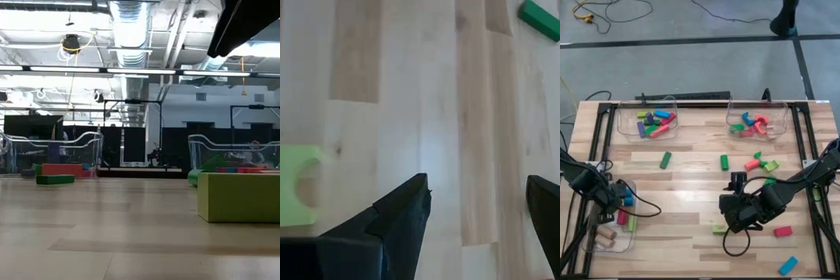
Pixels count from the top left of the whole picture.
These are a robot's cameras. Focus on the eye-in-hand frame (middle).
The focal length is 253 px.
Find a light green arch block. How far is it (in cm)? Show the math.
Location: (292, 194)
Edges: (292, 226), (297, 145)
Span in pixels = sqrt((297 - 292)^2 + (226 - 145)^2) = 81 px
Physical span ≈ 6.0 cm
Distance = focal length * physical span / span in pixels = 253 * 6.0 / 81 = 18.7 cm
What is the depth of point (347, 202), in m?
0.23
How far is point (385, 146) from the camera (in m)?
0.25
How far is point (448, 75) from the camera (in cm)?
29.1
